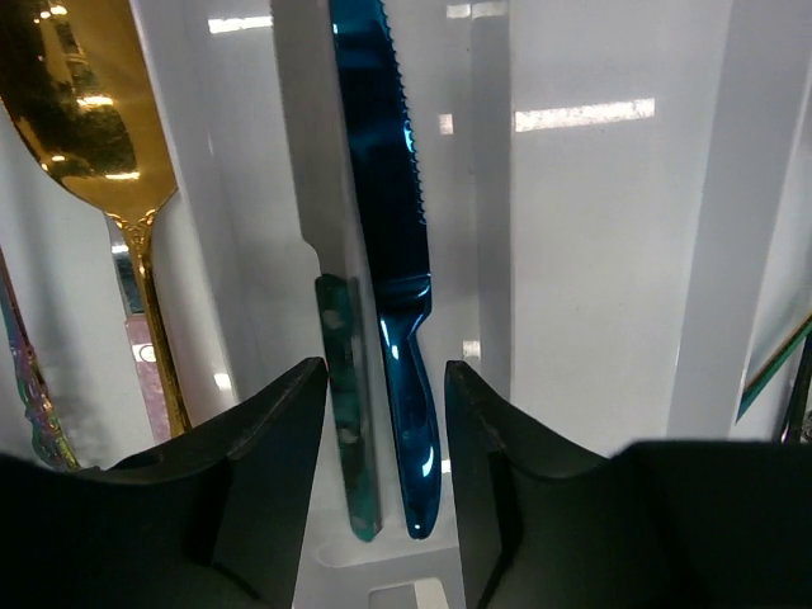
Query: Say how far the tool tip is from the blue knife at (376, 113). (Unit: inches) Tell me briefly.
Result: Distance is 2.9 inches.
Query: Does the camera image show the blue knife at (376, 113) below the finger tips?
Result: No.
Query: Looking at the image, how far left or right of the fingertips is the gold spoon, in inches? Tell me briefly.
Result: For the gold spoon: 2.6 inches to the left.
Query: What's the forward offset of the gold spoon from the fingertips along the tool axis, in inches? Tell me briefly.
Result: About 1.0 inches, forward only.
